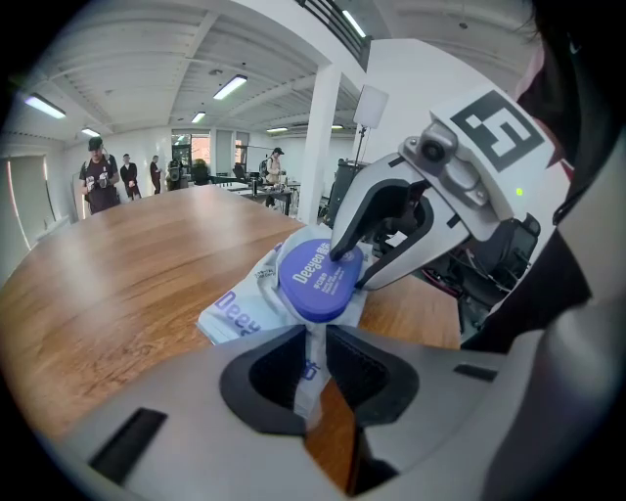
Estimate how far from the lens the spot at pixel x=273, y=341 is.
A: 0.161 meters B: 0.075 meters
B
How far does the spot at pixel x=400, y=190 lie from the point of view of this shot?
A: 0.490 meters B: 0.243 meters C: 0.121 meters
C
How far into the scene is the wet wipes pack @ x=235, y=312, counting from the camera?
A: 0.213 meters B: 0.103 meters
B
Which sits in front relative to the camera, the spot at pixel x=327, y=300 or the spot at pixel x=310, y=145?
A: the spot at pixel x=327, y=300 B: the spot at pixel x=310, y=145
A
